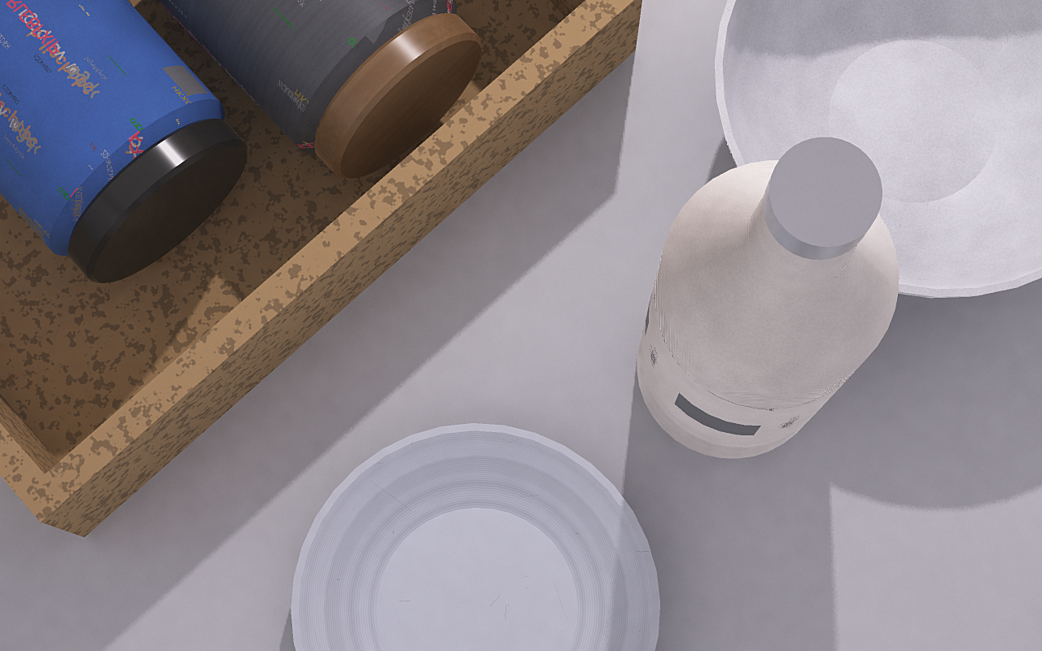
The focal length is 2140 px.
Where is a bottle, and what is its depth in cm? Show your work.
Location: (767, 299)
Edges: (679, 213), (852, 373)
Size in pixels = √((852 - 679)² + (373 - 213)²) = 236 px
Physical size ≈ 7.4 cm
Distance from the camera = focal length × physical size / size in pixels = 2140 × 7.4 / 236 = 67.1 cm
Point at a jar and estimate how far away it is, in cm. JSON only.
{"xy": [107, 135], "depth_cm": 79.0}
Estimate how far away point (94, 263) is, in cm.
80.8
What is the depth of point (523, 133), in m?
0.856
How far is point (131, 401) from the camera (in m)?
0.789
